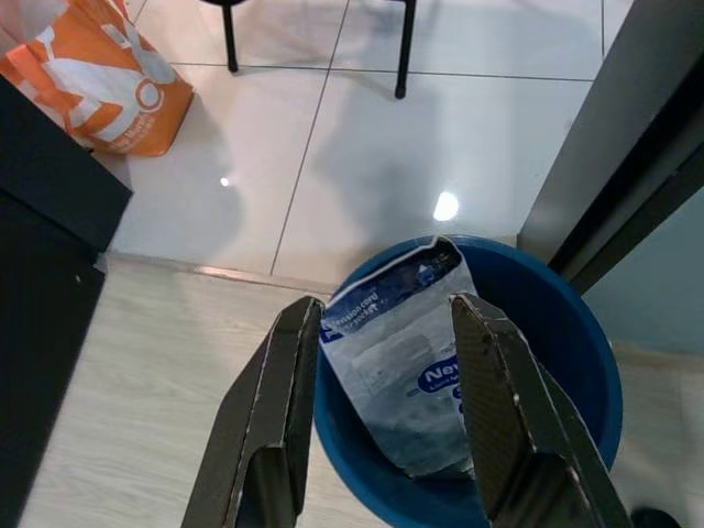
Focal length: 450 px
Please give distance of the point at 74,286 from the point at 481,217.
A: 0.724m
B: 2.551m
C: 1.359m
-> A: 0.724m
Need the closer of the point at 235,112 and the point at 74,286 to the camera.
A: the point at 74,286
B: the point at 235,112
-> A: the point at 74,286
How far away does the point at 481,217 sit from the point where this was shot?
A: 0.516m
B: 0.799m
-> B: 0.799m
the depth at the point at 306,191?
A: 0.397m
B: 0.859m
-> B: 0.859m
